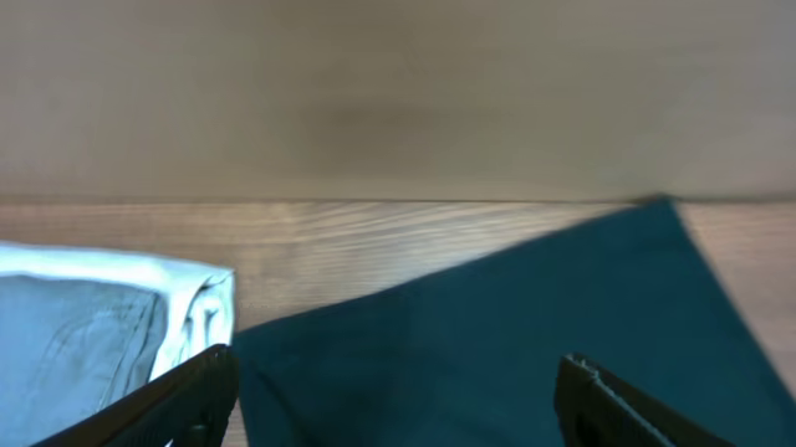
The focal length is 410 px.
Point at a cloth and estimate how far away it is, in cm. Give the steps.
Position in the image: (416, 365)
Edge pixels: (268, 324), (741, 324)
Span in the image = 741 - 268 = 473 px
Actual span ≈ 46.2 cm
Distance = focal length * actual span / span in the image = 410 * 46.2 / 473 = 40.0 cm
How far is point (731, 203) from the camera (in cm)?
44.8
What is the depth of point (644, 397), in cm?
6.9
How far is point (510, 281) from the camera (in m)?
0.400
